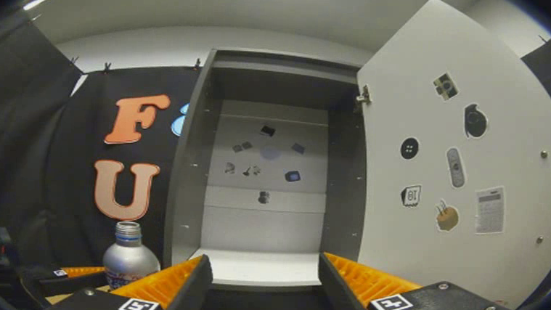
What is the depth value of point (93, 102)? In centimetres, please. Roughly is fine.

90 cm

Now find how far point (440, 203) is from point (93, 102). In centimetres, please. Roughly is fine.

139 cm

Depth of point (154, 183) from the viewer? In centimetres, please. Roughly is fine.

85 cm

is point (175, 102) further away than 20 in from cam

yes

